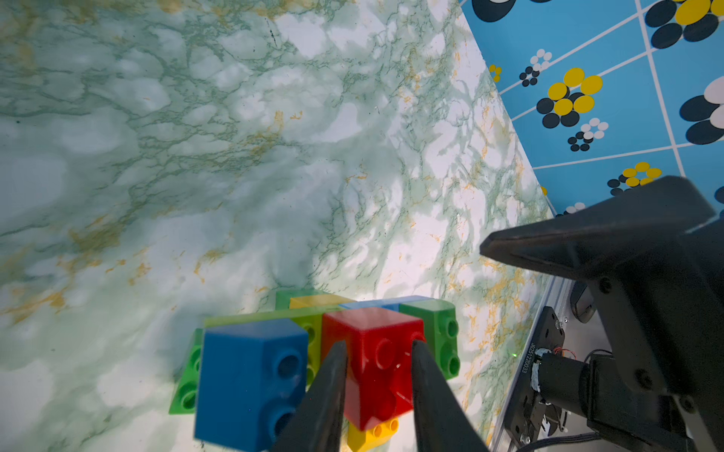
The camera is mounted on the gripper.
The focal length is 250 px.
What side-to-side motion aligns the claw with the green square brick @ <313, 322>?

27 mm to the left

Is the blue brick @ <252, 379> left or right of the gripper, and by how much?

38 mm to the left

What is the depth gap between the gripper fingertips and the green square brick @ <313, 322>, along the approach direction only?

17 mm

